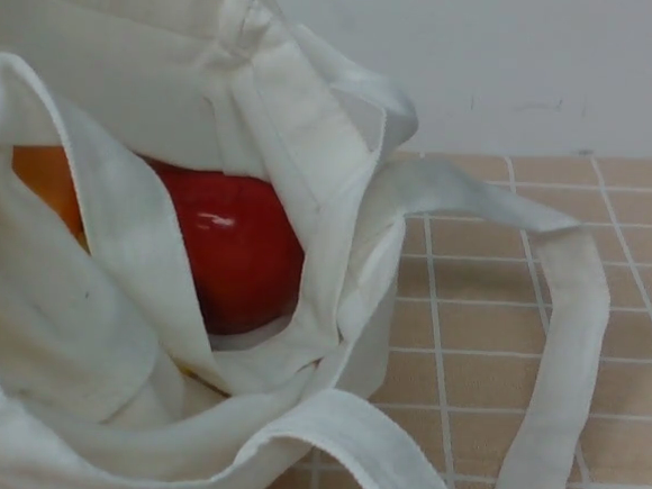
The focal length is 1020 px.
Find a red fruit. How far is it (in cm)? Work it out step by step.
Pixel: (236, 245)
Edge pixels: (212, 172), (266, 323)
Size in the image = sqrt((266 - 212)**2 + (323 - 172)**2) = 160 px
Actual size ~ 6.4 cm
Distance from the camera = focal length * actual size / size in the image = 1020 * 6.4 / 160 = 40.8 cm
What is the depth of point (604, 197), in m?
0.57
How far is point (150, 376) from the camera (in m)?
0.32
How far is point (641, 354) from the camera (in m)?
0.45
